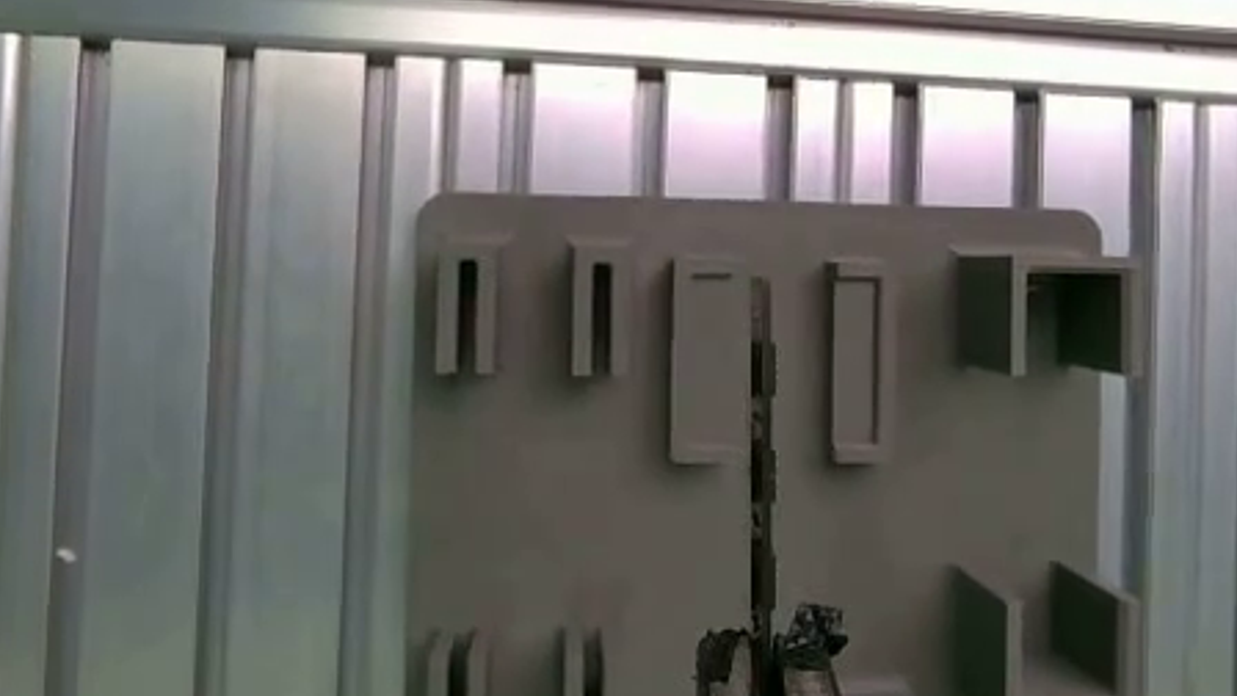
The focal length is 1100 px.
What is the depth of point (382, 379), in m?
0.315
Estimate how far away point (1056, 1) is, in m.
0.344
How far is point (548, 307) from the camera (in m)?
0.317
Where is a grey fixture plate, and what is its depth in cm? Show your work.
Position in the image: (575, 551)
Endpoints: (413, 485), (1095, 497)
Size in pixels = sqrt((1095 - 413)^2 + (497 - 485)^2) = 682 px
Actual size: about 20.5 cm
Distance = focal length * actual size / size in pixels = 1100 * 20.5 / 682 = 33.1 cm
